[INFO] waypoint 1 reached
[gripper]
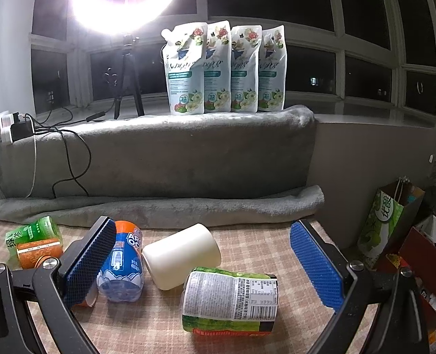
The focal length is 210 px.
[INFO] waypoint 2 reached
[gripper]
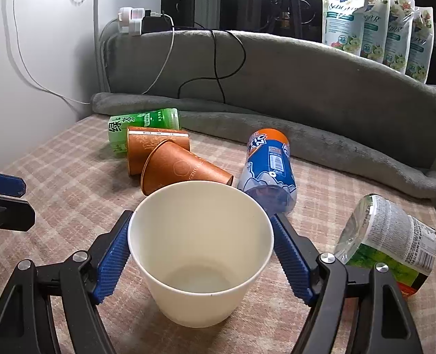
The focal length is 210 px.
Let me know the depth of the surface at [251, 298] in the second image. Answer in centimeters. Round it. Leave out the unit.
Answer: 16
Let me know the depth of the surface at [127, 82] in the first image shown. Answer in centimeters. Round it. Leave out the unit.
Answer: 40
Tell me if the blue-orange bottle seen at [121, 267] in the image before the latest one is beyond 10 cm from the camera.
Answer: Yes
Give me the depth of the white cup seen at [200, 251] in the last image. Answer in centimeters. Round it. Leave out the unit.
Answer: 15
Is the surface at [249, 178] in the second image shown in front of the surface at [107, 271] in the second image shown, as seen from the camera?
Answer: No
